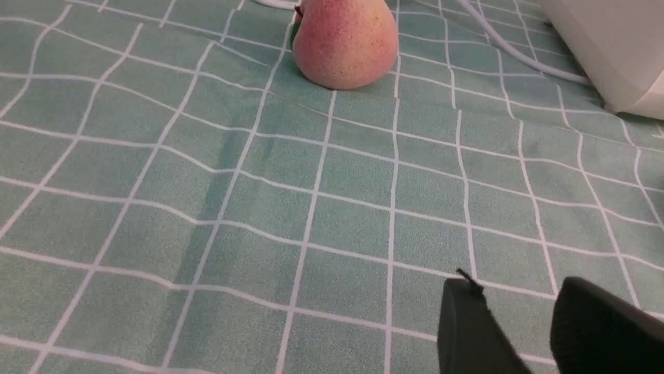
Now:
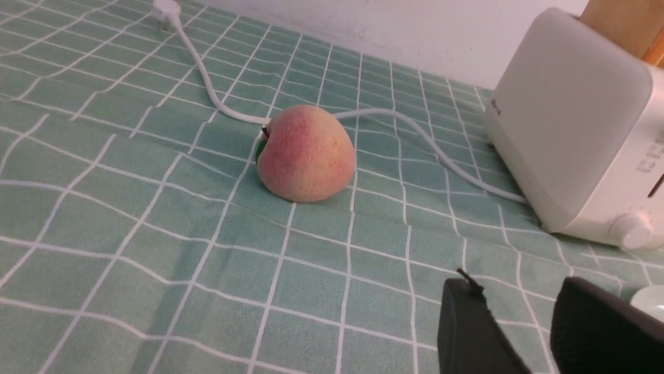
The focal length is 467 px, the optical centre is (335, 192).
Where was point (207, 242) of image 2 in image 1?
[248, 131]
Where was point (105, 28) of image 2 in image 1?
out of view
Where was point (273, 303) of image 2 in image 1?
[320, 190]
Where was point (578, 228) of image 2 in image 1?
[648, 106]
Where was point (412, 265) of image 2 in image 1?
[463, 150]
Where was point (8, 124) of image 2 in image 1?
[33, 18]
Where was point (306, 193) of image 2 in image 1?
[347, 77]
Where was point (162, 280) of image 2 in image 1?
[207, 168]
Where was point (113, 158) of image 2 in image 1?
[144, 48]
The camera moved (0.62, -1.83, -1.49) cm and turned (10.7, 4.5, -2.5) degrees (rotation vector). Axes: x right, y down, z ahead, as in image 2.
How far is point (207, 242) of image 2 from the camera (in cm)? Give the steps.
In image 1: (248, 131)
Lens distortion: small
Corrected for the turn = (248, 131) rotated by (-10.7, -4.5, 2.5) degrees = (211, 214)
Parallax in y = 214 − 242 = -28 px
Pixels from centre = 214 − 192 = 22 px
Depth = (focal length × move down − pixels from centre × move ahead) / parallax = (467 × (-1.83) − 22 × (-1.49)) / (-28) = (-854.61 − (-32.78)) / (-28) = -821.83 / (-28) = 29.4 cm
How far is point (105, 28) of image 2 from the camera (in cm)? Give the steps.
In image 1: out of view, so can't triangulate
Depth ≈ 49.4 cm
